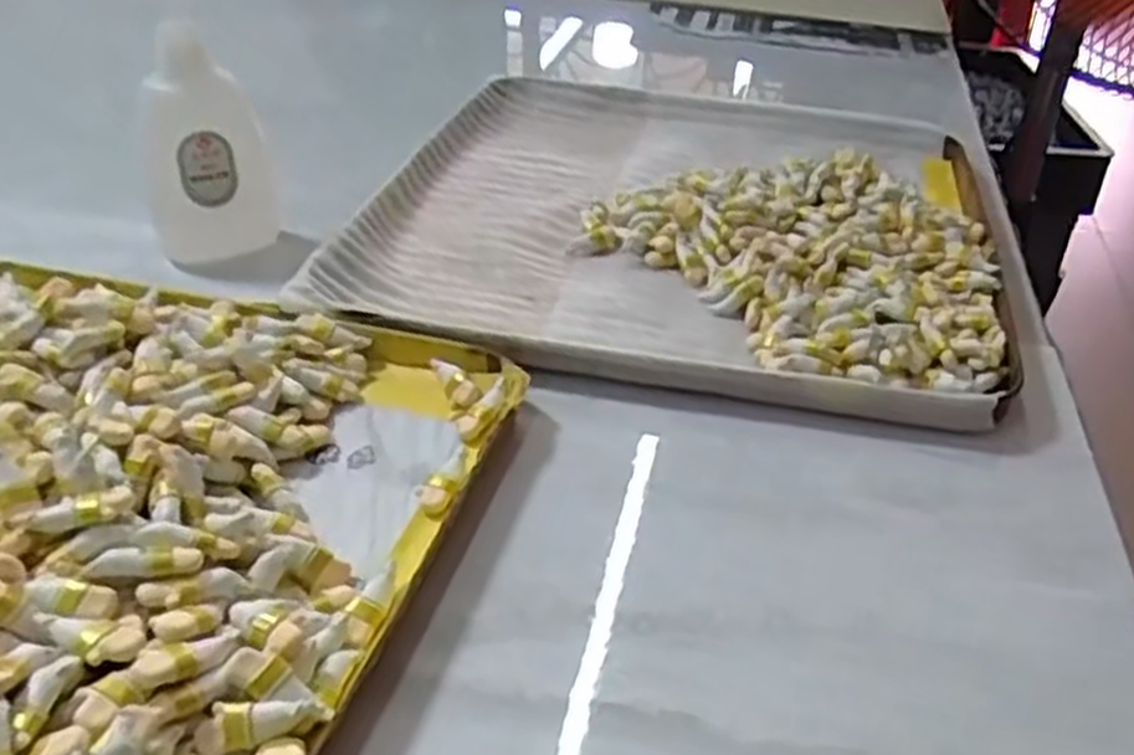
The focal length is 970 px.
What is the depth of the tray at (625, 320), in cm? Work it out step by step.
Edge pixels: (290, 278), (1017, 389)
True span ~ 29.7 cm
Span in pixels = sqrt((1017 - 290)**2 + (389 - 278)**2) = 735 px
Distance = focal length * true span / span in pixels = 970 * 29.7 / 735 = 39.2 cm
